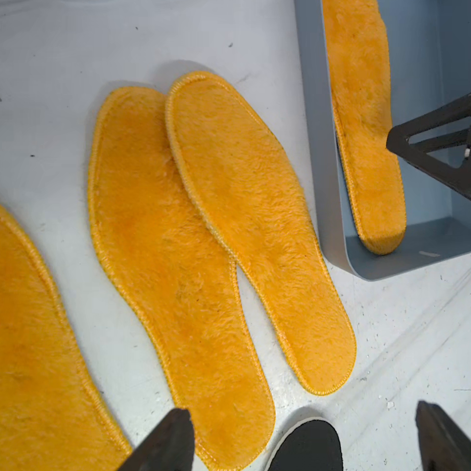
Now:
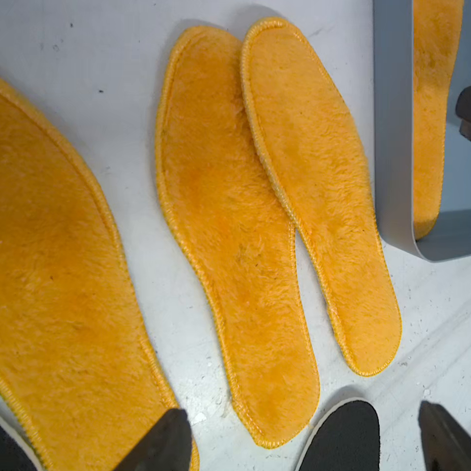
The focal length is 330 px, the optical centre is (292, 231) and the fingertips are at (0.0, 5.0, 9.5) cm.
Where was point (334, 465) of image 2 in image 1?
out of view
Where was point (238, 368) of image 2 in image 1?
[186, 401]
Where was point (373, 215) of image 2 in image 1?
[315, 240]
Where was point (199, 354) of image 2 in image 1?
[147, 390]
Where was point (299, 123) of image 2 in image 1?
[230, 163]
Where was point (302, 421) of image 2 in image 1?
[258, 446]
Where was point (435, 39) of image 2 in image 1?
[368, 74]
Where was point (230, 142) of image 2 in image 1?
[161, 188]
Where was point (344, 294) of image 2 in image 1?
[291, 319]
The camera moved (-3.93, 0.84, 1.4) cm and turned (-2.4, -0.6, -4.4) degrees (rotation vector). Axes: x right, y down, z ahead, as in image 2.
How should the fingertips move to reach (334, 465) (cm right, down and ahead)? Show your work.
Same point in image 1: out of view, so can't triangulate
Depth ≈ 24.4 cm
Right of the camera ≈ 3.1 cm
Down from the camera ≈ 16.2 cm
From the fingertips = (right, down, depth) - fingertips = (3.1, 16.2, 24.4) - (0.0, 5.0, 9.5) = (3.1, 11.2, 14.9) cm
Would the fingertips close on that exact spot? no
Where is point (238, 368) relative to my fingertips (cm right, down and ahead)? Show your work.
Same point in image 1: (186, 401)
Lens distortion: small
Corrected for the turn = (186, 401) rotated by (2.4, 0.6, 4.4) degrees = (180, 375)
Shift in x = 180 - 238 = -58 px
Pixels from centre = 180 - 292 = -112 px
Depth = (focal length · move right - pixels from centre · move ahead) / shift = (330 · (-3.93) - (-112) · 1.4) / (-58) = (-1296.9 - (-156.8)) / (-58) = -1140.1 / (-58) = 19.7 cm
Right of the camera ≈ -3.2 cm
Down from the camera ≈ 7.7 cm
From the fingertips = (right, down, depth) - fingertips = (-3.2, 7.7, 19.7) - (0.0, 5.0, 9.5) = (-3.2, 2.7, 10.2) cm
Would the fingertips close on that exact spot? no
